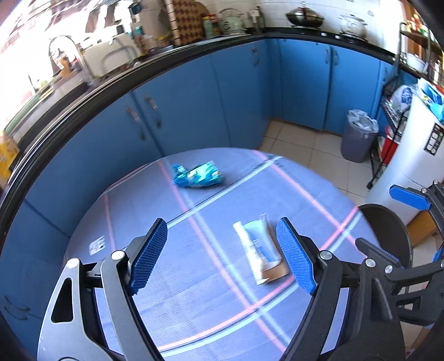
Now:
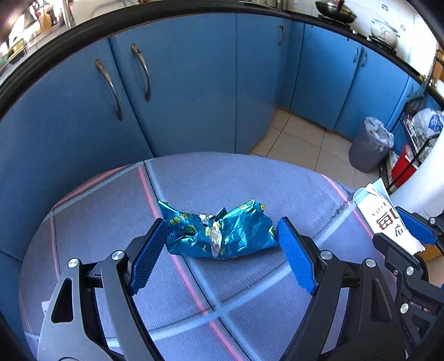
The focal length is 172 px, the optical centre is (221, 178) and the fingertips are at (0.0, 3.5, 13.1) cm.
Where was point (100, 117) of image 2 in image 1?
[130, 139]
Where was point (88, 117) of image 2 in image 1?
[125, 139]
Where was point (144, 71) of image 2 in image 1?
[154, 110]
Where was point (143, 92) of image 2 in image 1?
[156, 123]
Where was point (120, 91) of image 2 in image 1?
[142, 123]
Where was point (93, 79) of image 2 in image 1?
[124, 118]
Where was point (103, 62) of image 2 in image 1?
[130, 107]
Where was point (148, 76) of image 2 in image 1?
[158, 112]
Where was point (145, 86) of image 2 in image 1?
[156, 119]
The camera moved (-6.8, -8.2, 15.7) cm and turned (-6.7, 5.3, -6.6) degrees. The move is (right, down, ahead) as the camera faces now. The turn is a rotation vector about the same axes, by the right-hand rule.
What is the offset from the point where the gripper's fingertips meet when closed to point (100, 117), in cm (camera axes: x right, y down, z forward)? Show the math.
Match in image 1: (130, 139)
Lens distortion: too large to triangulate
Estimated depth ≈ 20.4 cm
Right of the camera ≈ -18.8 cm
Down from the camera ≈ -9.5 cm
From the fingertips = (right, down, depth) - fingertips = (-18.8, -9.5, 20.4) - (0.0, 3.5, 13.1) = (-18.8, -13.0, 7.3) cm
Would closing now pinch that exact spot? no
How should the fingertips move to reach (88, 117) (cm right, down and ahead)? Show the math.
Match in image 1: (125, 139)
Lens distortion: too large to triangulate
Estimated depth ≈ 18.6 cm
Right of the camera ≈ -19.7 cm
Down from the camera ≈ -9.2 cm
From the fingertips = (right, down, depth) - fingertips = (-19.7, -9.2, 18.6) - (0.0, 3.5, 13.1) = (-19.7, -12.7, 5.5) cm
Would closing now pinch that exact spot? no
